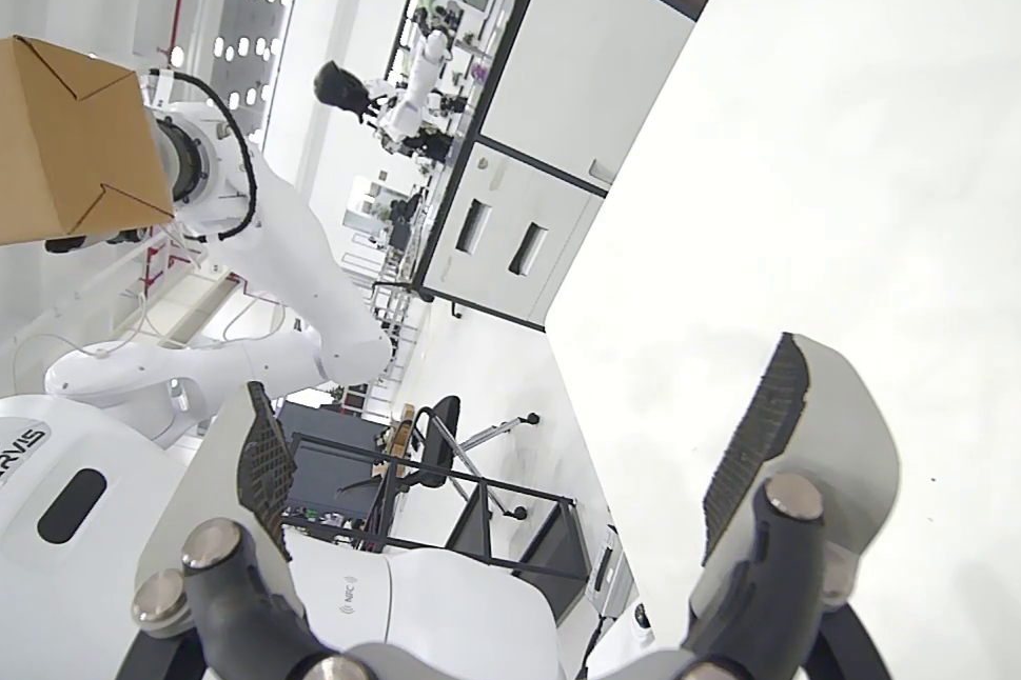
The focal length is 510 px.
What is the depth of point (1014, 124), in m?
0.276
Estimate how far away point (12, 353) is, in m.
4.185
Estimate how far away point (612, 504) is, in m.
0.543
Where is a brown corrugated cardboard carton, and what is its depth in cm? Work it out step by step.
Position in the image: (10, 141)
Endpoints: (9, 39), (33, 240)
Span in the image = sqrt((33 - 9)**2 + (240 - 39)**2) = 202 px
Real span ~ 8.2 cm
Depth = focal length * real span / span in the image = 510 * 8.2 / 202 = 20.7 cm
